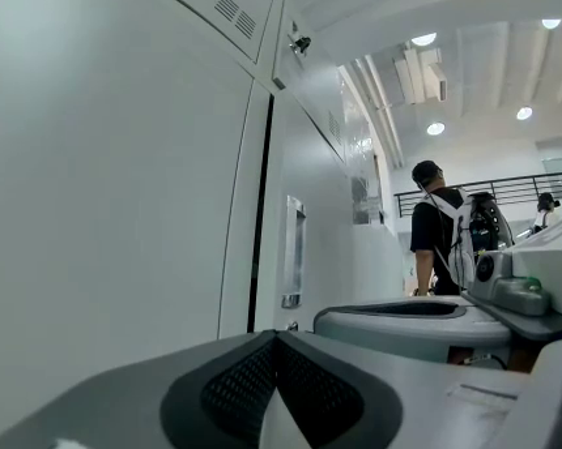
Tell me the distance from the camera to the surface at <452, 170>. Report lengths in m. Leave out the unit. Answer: 4.18
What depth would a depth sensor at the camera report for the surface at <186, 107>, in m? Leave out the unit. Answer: 0.14
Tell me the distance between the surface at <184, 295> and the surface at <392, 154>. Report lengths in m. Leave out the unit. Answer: 6.36
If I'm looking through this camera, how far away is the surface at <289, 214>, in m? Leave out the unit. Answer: 0.23
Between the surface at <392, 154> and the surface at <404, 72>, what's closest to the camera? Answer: surface at <404, 72>
